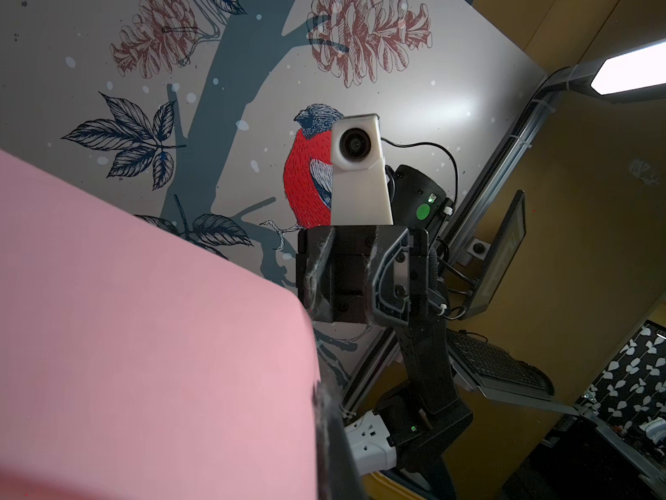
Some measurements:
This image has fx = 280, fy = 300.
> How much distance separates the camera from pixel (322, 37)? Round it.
52 centimeters, roughly.
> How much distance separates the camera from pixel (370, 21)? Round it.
53 centimeters, roughly.
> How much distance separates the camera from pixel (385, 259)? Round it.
18 centimeters, roughly.
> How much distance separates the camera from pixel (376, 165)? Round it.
20 centimeters, roughly.
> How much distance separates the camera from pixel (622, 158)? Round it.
74 centimeters, roughly.
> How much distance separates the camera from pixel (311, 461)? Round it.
7 centimeters, roughly.
